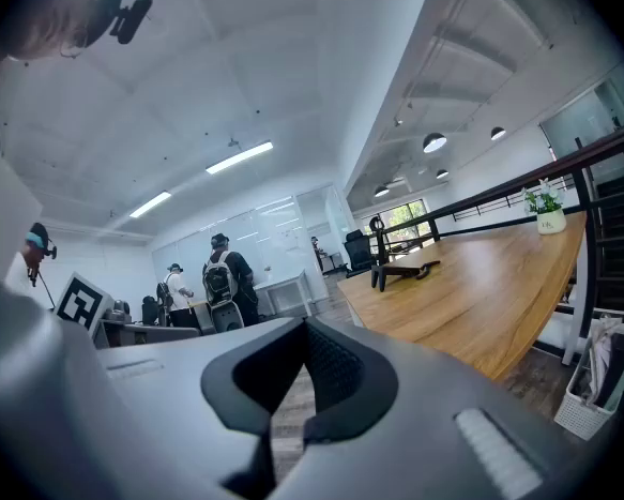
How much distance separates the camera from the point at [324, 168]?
~348.9 cm.
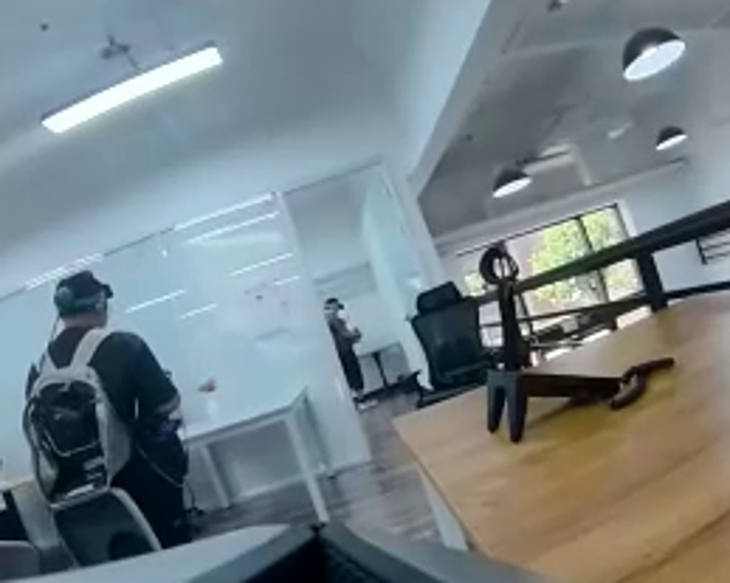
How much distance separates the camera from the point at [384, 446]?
~363.4 cm.
